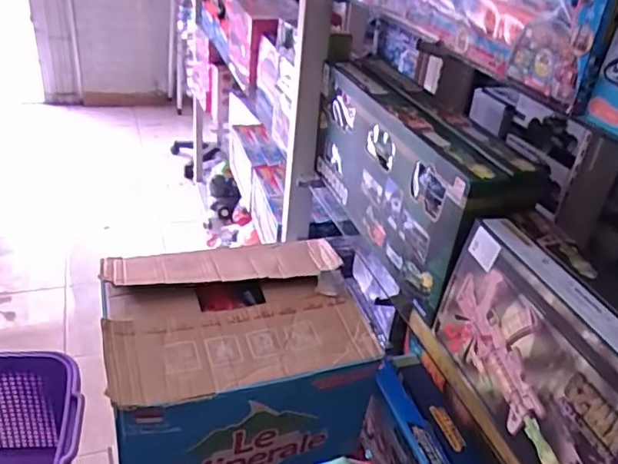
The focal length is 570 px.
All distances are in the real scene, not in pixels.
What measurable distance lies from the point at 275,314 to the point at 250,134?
90.3cm

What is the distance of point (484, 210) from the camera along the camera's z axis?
2.488 ft

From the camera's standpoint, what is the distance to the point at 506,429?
0.68 m

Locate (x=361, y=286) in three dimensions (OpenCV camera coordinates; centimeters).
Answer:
(11.5, 12.0, 124.4)

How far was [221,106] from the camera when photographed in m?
2.20

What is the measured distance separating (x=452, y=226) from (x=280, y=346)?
0.983 ft

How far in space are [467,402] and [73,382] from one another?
588mm

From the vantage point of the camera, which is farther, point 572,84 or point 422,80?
point 422,80

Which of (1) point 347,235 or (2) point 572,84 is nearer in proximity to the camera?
(2) point 572,84

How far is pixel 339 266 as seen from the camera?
955 mm

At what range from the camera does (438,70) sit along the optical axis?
117.9 cm

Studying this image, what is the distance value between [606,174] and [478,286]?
326 millimetres

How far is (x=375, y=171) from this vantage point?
0.98 m

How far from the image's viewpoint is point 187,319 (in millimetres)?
830

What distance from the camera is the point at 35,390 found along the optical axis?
872mm

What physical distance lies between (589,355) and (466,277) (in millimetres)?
207

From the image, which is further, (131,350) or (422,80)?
(422,80)

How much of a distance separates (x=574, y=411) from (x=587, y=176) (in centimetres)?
44.7

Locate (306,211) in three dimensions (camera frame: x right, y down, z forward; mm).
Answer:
(-6, -48, 1352)

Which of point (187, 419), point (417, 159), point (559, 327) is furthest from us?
point (417, 159)

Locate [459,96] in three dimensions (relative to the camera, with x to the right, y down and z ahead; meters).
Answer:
(0.328, -0.296, 1.238)

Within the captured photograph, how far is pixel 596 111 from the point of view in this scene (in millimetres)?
506

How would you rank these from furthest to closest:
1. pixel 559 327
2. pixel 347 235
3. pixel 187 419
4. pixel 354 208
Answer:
pixel 347 235 > pixel 354 208 > pixel 187 419 > pixel 559 327
